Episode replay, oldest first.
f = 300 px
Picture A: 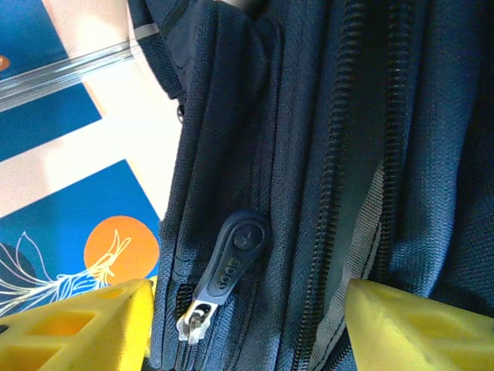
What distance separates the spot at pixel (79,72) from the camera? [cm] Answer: About 70.5 cm
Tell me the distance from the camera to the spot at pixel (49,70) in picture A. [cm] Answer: About 67.2 cm
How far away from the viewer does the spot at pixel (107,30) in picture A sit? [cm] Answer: About 65.1 cm
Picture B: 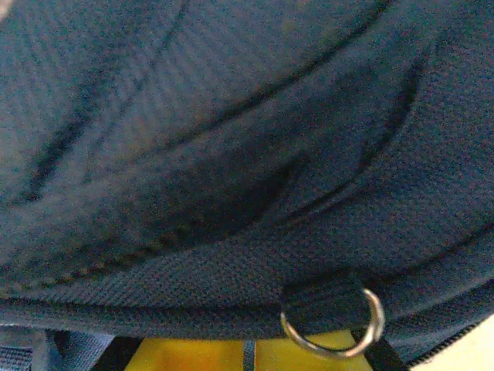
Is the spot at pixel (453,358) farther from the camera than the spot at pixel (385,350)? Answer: Yes
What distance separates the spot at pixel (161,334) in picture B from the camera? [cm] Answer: About 6.0 cm
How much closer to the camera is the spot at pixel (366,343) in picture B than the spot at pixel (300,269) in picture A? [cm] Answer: 4.1 cm
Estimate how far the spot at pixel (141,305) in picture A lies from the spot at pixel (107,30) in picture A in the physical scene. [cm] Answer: About 72.8 cm
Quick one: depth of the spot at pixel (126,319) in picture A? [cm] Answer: About 7.5 cm
